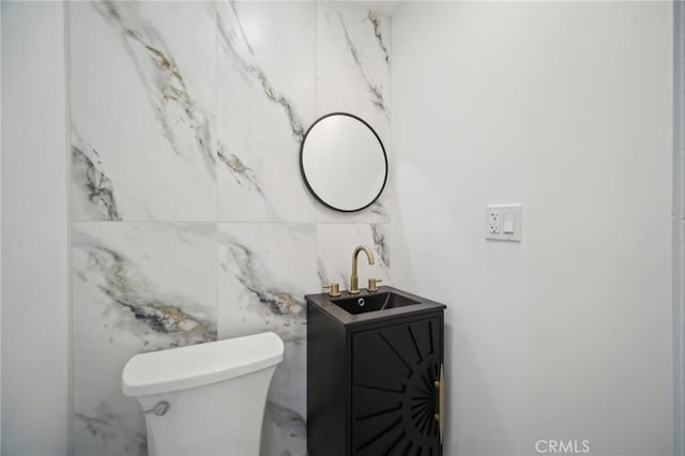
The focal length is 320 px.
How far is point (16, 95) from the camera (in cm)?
95.2
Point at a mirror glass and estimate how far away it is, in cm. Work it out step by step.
Pixel: (344, 162)
Opposite edges: (326, 115), (360, 210)
Size in pixels = √((360 - 326)² + (210 - 115)²) = 101 px
Real size ≈ 43.7 cm
Distance = focal length · real size / size in pixels = 320 · 43.7 / 101 = 138.5 cm
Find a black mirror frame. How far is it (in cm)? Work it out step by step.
Pixel: (305, 177)
Opposite edges: (328, 114), (356, 211)
Size in pixels = √((356 - 328)² + (211 - 114)²) = 101 px
Real size ≈ 41.7 cm
Distance = focal length · real size / size in pixels = 320 · 41.7 / 101 = 132.1 cm
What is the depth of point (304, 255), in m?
1.306
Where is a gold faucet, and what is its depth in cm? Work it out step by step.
Pixel: (354, 276)
Opposite edges: (351, 293), (365, 245)
Size in pixels = √((365 - 351)² + (293 - 245)²) = 50 px
Real size ≈ 20.8 cm
Distance = focal length · real size / size in pixels = 320 · 20.8 / 50 = 133.1 cm
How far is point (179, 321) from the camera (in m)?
1.129
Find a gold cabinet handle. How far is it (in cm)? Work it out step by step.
Pixel: (441, 401)
Opposite edges: (441, 364), (441, 444)
Size in pixels = 444 - 364 = 80 px
Real size ≈ 28.3 cm
Distance = focal length · real size / size in pixels = 320 · 28.3 / 80 = 113.2 cm
